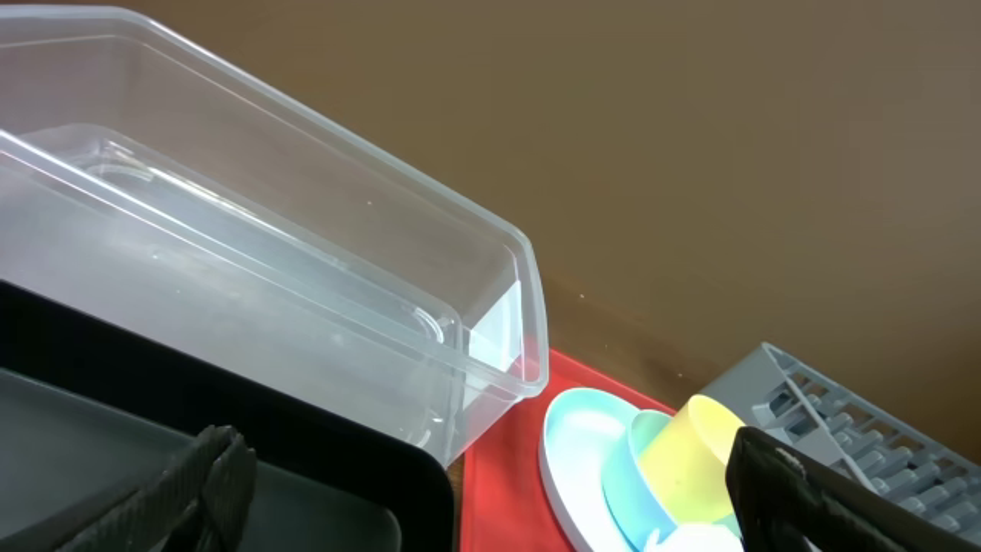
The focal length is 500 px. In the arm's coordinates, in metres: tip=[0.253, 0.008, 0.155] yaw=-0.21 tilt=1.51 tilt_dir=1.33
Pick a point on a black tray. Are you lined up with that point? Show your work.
Black tray: pixel (92, 445)
Spot straight below the gripper: below the picture
Offset right in the picture: about -0.097 m
Offset up in the picture: about 0.079 m
Picture right, in the arm's axes = (cos(yaw), sin(yaw)) = (cos(-0.21), sin(-0.21)) = (0.978, -0.208)
Picture up, in the arm's axes = (-sin(yaw), cos(yaw)) = (0.208, 0.978)
Move = offset right * picture right + offset up * picture up = -0.097 * (0.978, -0.208) + 0.079 * (0.208, 0.978) = (-0.078, 0.097) m
Target = tip + move = (0.253, 0.008) + (-0.078, 0.097) = (0.175, 0.105) m
Length of the move = sqrt((-0.078)^2 + 0.097^2) = 0.124 m
Lined up (within 0.02 m)? 0.124 >= 0.02, so no
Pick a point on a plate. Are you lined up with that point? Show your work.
Plate: pixel (575, 469)
Spot straight below the gripper: below the picture
Offset right in the picture: about 0.158 m
Offset up in the picture: about 0.160 m
Picture right, in the arm's axes = (cos(yaw), sin(yaw)) = (cos(-0.21), sin(-0.21)) = (0.978, -0.208)
Picture up, in the arm's axes = (-sin(yaw), cos(yaw)) = (0.208, 0.978)
Move = offset right * picture right + offset up * picture up = 0.158 * (0.978, -0.208) + 0.160 * (0.208, 0.978) = (0.188, 0.124) m
Target = tip + move = (0.253, 0.008) + (0.188, 0.124) = (0.441, 0.132) m
Length of the move = sqrt(0.188^2 + 0.124^2) = 0.225 m
Lined up (within 0.02 m)? 0.225 >= 0.02, so no
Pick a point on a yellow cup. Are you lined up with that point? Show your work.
Yellow cup: pixel (698, 451)
Spot straight below the gripper: below the picture
Offset right in the picture: about 0.204 m
Offset up in the picture: about 0.151 m
Picture right, in the arm's axes = (cos(yaw), sin(yaw)) = (cos(-0.21), sin(-0.21)) = (0.978, -0.208)
Picture up, in the arm's axes = (-sin(yaw), cos(yaw)) = (0.208, 0.978)
Move = offset right * picture right + offset up * picture up = 0.204 * (0.978, -0.208) + 0.151 * (0.208, 0.978) = (0.231, 0.105) m
Target = tip + move = (0.253, 0.008) + (0.231, 0.105) = (0.484, 0.113) m
Length of the move = sqrt(0.231^2 + 0.105^2) = 0.254 m
Lined up (within 0.02 m)? 0.254 >= 0.02, so no
